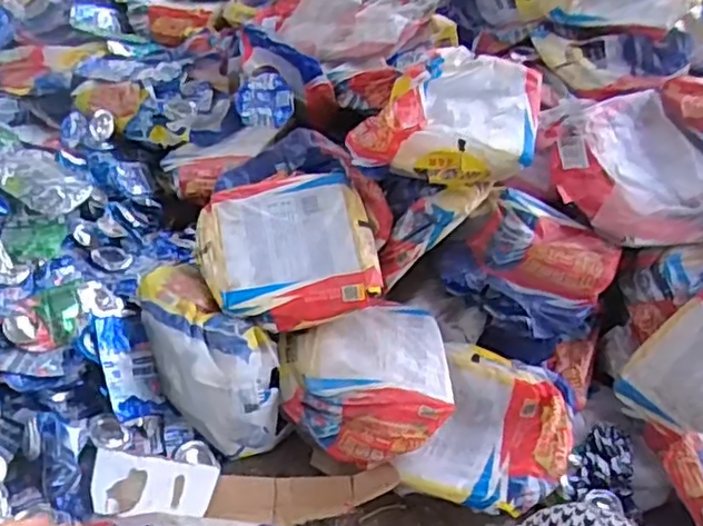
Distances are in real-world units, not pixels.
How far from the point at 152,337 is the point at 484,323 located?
0.51m

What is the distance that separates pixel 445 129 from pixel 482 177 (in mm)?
92

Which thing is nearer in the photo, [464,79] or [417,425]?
[417,425]

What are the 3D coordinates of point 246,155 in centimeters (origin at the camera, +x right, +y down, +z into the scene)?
(-19.1, -19.6, 130.5)

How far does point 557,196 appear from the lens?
1.13 metres

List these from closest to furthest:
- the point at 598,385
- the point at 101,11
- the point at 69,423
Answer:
the point at 69,423 → the point at 598,385 → the point at 101,11

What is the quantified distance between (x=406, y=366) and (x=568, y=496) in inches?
11.22

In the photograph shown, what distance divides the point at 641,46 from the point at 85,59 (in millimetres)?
1123

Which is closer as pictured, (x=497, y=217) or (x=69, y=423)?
(x=69, y=423)

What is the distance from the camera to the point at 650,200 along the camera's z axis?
42.42 inches

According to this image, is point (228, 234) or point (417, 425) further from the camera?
point (228, 234)

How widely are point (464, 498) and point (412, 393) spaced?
0.498 feet

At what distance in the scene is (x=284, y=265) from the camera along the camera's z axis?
1039 millimetres

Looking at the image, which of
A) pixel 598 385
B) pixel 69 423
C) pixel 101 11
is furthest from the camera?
pixel 101 11

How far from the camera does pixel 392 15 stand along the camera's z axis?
1329 mm

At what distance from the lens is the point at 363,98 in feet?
4.25

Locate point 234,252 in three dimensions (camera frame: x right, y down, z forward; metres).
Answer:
(-0.172, -0.014, 1.041)

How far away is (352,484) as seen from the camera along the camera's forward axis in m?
0.97

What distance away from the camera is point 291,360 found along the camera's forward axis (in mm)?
1025

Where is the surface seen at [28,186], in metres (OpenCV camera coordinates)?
(-0.537, -0.127, 1.187)

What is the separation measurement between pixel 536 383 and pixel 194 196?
67.6 cm

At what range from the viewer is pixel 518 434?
38.44 inches

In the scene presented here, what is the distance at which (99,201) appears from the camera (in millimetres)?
1232
